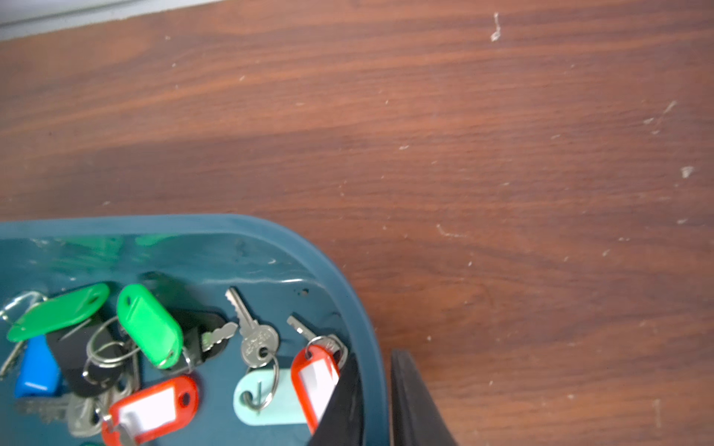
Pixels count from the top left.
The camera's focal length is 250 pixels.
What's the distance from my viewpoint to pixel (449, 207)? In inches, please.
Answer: Somewhere near 5.6 inches.
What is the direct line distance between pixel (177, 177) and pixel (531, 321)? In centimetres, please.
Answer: My estimate is 22.3 centimetres.
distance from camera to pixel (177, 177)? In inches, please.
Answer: Its depth is about 6.5 inches.
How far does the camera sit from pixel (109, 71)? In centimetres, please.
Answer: Roughly 19.6 centimetres from the viewpoint.
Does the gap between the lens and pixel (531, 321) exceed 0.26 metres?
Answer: Nope
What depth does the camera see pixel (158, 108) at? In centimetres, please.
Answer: About 18.2 centimetres.
